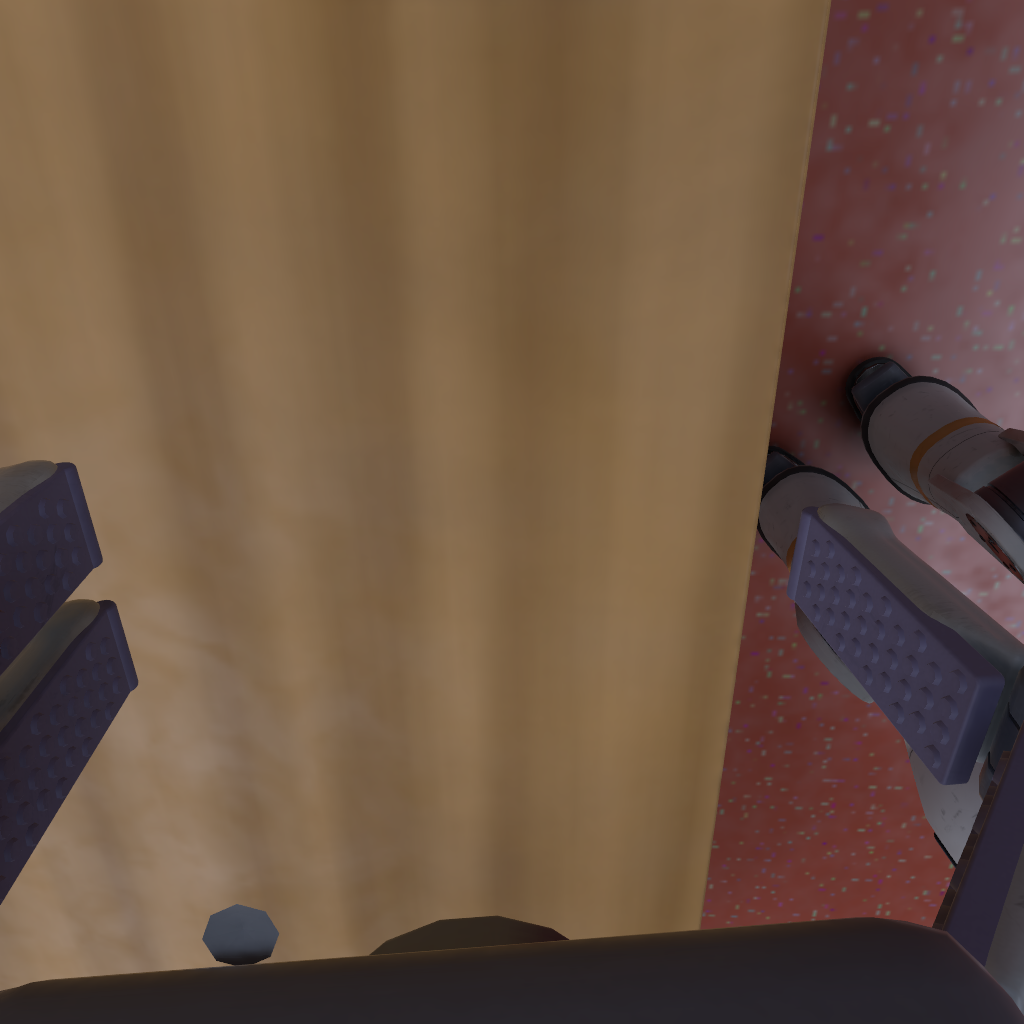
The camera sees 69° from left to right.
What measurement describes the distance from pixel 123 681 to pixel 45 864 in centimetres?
19.8

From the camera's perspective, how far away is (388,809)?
9.73 inches

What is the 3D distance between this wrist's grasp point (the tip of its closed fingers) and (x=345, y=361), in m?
0.074

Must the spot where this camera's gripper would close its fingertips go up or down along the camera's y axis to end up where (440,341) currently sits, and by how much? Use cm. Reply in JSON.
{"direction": "up", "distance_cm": 5.0}

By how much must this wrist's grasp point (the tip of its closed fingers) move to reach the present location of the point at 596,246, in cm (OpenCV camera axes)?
(2.8, -6.8, 3.4)

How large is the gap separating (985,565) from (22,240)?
1.194 meters

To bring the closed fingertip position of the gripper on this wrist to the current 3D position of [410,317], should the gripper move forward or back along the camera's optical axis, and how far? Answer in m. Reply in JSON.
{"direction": "forward", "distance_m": 0.043}

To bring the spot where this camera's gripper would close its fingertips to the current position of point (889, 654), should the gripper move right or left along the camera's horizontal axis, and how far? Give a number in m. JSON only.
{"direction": "right", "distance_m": 0.063}

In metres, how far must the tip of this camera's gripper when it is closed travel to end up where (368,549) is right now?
0.078

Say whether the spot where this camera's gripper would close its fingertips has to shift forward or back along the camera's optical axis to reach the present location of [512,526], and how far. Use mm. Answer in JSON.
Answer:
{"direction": "forward", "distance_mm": 66}

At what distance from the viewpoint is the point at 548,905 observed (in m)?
0.263

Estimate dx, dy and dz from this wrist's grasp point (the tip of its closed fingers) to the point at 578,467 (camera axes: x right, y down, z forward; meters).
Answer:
(0.026, -0.020, 0.057)

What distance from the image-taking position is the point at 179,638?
0.221 m

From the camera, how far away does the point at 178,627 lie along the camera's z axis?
8.63 inches

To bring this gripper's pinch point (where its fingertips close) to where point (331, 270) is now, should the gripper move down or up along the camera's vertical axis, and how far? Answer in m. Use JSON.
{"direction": "up", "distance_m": 0.065}

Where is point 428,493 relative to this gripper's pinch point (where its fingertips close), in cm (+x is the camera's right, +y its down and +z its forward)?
(-1.3, -1.4, 6.3)

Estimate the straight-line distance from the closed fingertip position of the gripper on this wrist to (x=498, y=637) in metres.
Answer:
0.086

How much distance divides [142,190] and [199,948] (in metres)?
0.271

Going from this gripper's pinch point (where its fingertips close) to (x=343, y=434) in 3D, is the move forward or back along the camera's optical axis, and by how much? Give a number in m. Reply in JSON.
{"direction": "forward", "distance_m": 0.057}

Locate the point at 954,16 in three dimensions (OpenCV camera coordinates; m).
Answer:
(0.465, -0.521, 0.781)
